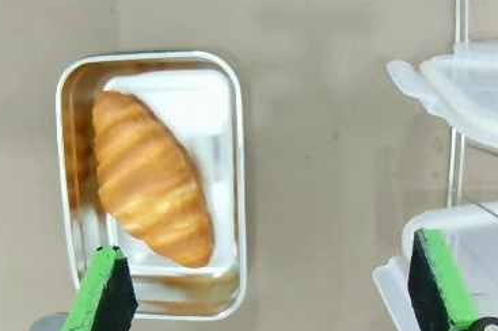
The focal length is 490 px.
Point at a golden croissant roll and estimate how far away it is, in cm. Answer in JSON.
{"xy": [151, 193], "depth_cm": 32.9}
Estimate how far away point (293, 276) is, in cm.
37.9
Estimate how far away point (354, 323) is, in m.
0.382
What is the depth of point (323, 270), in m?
0.377
